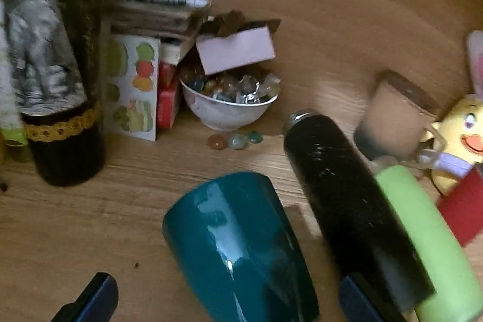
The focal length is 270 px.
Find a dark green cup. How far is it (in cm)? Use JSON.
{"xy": [229, 235], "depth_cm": 12.6}
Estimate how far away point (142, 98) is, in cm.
22.3
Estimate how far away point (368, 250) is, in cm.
15.7
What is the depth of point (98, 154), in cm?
20.8
